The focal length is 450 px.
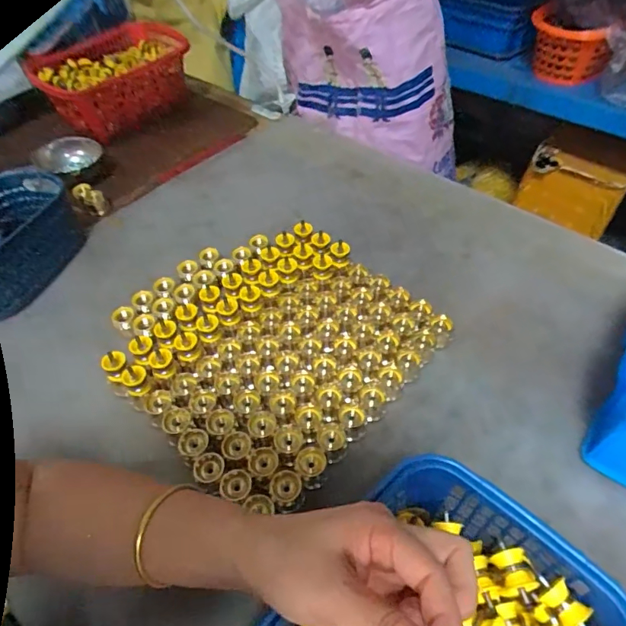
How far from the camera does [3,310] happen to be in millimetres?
571

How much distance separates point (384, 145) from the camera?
84.5 cm

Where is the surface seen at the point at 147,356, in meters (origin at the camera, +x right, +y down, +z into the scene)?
(-0.180, 0.048, 0.490)

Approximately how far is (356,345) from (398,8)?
1.784ft

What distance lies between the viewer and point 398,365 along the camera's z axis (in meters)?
0.499

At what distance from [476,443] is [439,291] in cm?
21.6

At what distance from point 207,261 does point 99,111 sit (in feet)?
1.294

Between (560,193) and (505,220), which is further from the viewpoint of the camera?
(560,193)

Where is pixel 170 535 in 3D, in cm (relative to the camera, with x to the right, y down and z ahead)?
(-8.8, 13.7, 27.8)

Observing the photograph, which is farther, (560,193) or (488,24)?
(560,193)

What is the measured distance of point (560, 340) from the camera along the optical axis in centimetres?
53.7

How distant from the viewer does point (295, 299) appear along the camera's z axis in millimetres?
560

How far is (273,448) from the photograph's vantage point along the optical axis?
1.440 feet

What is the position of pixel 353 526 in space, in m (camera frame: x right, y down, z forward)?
(0.021, 0.110, 0.232)

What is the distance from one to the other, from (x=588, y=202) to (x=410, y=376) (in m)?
0.941

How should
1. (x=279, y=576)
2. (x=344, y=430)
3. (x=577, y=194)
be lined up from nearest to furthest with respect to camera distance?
1. (x=279, y=576)
2. (x=344, y=430)
3. (x=577, y=194)

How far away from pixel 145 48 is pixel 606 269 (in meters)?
0.866

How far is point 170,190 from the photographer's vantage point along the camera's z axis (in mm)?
739

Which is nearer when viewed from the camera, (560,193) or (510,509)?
(510,509)

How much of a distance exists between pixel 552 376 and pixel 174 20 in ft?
3.335

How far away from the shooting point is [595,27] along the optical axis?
0.959 metres

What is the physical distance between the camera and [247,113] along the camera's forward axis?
924 millimetres

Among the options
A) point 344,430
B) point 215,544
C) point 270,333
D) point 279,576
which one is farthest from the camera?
point 270,333
